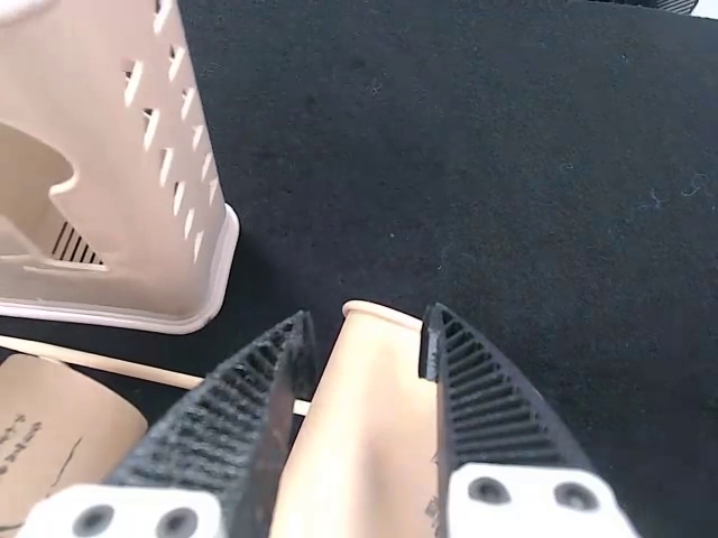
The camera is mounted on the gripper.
farther target (the point at [107, 361], the point at [606, 239]) = point at [606, 239]
the point at [167, 312] range from camera (inches) = 8.7
range to the point at [166, 166] (inches) = 6.2
the point at [415, 112] distance to camera (inches) = 11.6
